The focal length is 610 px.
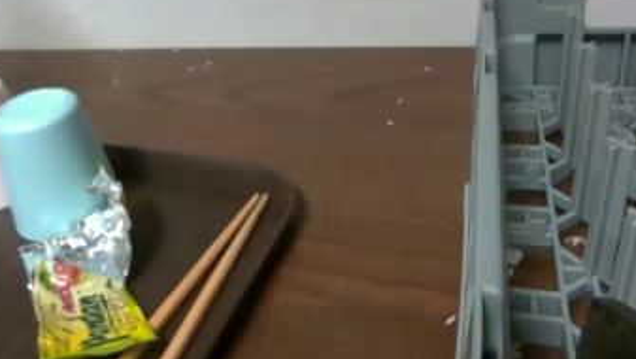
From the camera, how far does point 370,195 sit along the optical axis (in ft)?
1.351

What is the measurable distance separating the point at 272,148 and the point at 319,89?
0.343 ft

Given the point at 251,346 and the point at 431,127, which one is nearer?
the point at 251,346

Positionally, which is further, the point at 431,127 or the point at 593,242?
the point at 431,127

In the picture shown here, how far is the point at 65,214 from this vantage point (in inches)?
15.44

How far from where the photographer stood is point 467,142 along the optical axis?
45.5cm

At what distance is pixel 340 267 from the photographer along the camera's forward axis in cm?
35.8

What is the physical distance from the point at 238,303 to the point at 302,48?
0.369m

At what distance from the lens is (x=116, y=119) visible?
1.775 ft

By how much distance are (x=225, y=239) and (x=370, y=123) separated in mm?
175

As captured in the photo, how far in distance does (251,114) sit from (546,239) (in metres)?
0.267

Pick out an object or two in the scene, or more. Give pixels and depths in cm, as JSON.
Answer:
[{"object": "wrapper", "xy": [89, 291], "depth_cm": 31.4}]

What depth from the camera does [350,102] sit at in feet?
1.728

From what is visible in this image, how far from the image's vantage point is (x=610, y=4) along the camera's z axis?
0.523 m

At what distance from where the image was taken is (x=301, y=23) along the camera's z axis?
627 millimetres

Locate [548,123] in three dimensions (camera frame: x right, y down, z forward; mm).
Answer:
(161, -40, 444)

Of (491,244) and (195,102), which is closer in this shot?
(491,244)

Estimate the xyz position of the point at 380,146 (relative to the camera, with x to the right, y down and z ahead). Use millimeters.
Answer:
(45, -25, 463)
